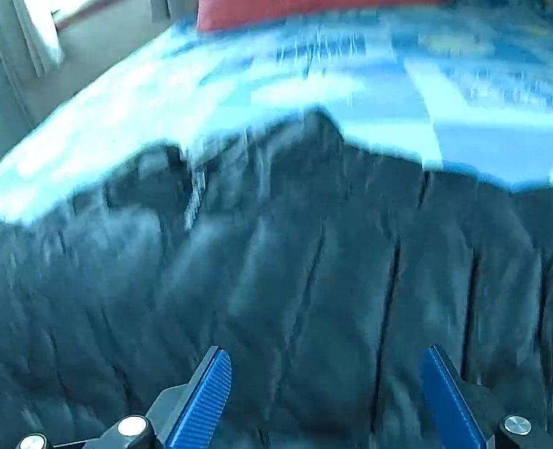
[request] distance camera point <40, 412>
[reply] 0.129 m from the camera.
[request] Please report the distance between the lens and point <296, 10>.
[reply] The camera is 0.955 m from point <296, 10>.
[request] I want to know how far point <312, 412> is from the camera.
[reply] That's 0.119 m.
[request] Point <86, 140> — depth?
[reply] Its depth is about 0.522 m.
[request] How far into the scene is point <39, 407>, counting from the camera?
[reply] About 0.131 m.
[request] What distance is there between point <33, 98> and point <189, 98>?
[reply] Just about 2.112 m.
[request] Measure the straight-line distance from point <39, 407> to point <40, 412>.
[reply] Roughly 0.003 m in a straight line.
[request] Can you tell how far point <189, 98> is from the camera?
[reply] Depth: 0.521 m.
